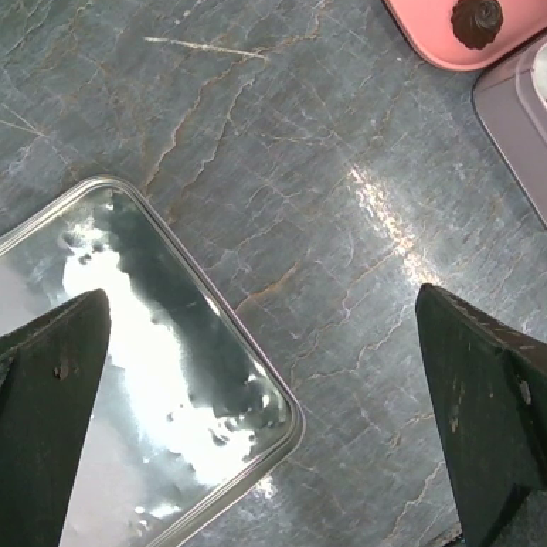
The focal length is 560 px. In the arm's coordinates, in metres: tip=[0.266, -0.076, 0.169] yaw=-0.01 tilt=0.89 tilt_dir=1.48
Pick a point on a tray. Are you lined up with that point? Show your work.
Tray: pixel (196, 415)
Spot straight below the gripper: (238, 267)
Gap right in the picture ~ -0.023 m
Gap up in the picture ~ -0.082 m
Picture right, in the arm's axes = (cos(yaw), sin(yaw)) = (cos(-0.01), sin(-0.01)) = (1.000, -0.010)
Picture up, in the arm's axes = (-sin(yaw), cos(yaw)) = (0.010, 1.000)
Move = gap right * picture right + gap up * picture up = -0.023 * (1.000, -0.010) + (-0.082) * (0.010, 1.000) = (-0.024, -0.082) m
Target = tip + move = (0.266, -0.076) + (-0.024, -0.082) = (0.242, -0.158) m
Length of the move = sqrt((-0.024)**2 + (-0.082)**2) = 0.085 m
Lined up (within 0.02 m)? 0.085 >= 0.02, so no
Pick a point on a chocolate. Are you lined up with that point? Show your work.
Chocolate: pixel (476, 19)
Spot straight below the gripper: (238, 267)
Gap right in the picture ~ 0.133 m
Gap up in the picture ~ 0.135 m
Picture right, in the arm's axes = (cos(yaw), sin(yaw)) = (cos(-0.01), sin(-0.01)) = (1.000, -0.010)
Picture up, in the arm's axes = (-sin(yaw), cos(yaw)) = (0.010, 1.000)
Move = gap right * picture right + gap up * picture up = 0.133 * (1.000, -0.010) + 0.135 * (0.010, 1.000) = (0.134, 0.134) m
Target = tip + move = (0.266, -0.076) + (0.134, 0.134) = (0.400, 0.058) m
Length of the move = sqrt(0.134**2 + 0.134**2) = 0.190 m
Lined up (within 0.02 m)? 0.190 >= 0.02, so no
